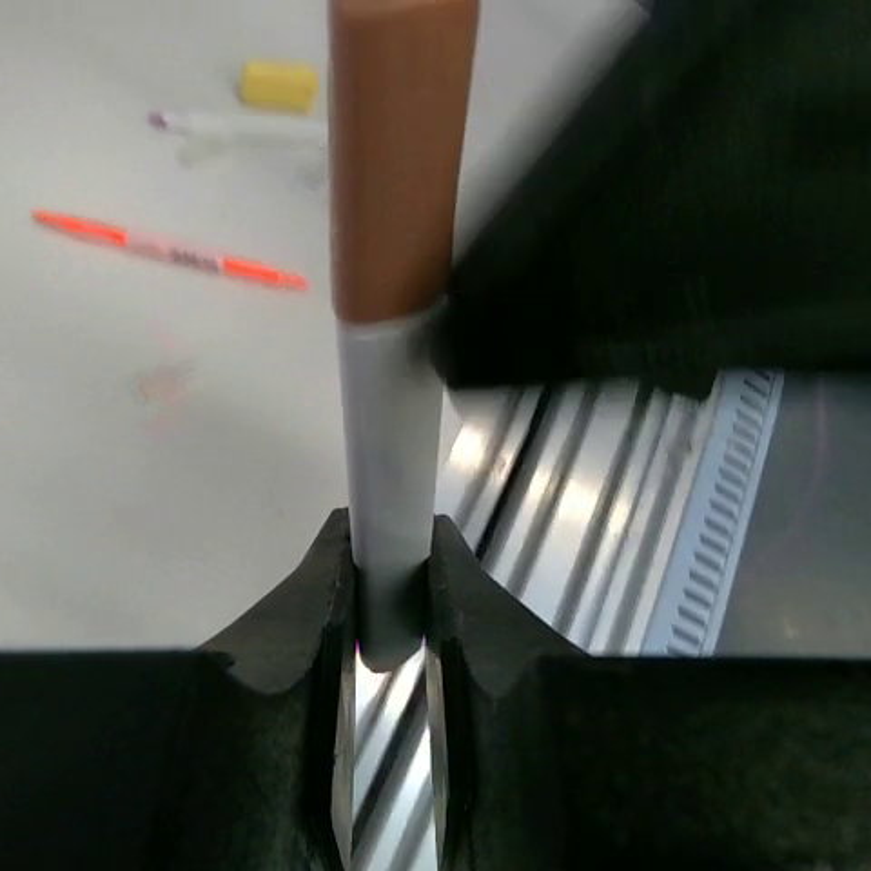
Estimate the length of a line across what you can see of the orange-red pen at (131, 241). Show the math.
Real size ≈ 13.7 cm
Edges: (32, 216), (305, 286)
Size in pixels = √((305 − 32)² + (286 − 216)²) = 282 px
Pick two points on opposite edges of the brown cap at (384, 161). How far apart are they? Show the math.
Real size ≈ 1.2 cm
Edges: (331, 161), (459, 161)
Size in pixels = 459 − 331 = 128 px
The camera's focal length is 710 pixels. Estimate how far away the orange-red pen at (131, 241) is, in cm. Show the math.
Distance from the camera = focal length × real size ÷ size in pixels = 710 × 13.7 ÷ 282 = 34.5 cm
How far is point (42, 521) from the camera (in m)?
0.30
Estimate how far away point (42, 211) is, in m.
0.35
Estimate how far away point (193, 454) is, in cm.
33.2
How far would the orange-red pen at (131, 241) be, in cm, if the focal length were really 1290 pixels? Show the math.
Distance from the camera = focal length × real size ÷ size in pixels = 1290 × 13.7 ÷ 282 = 62.7 cm
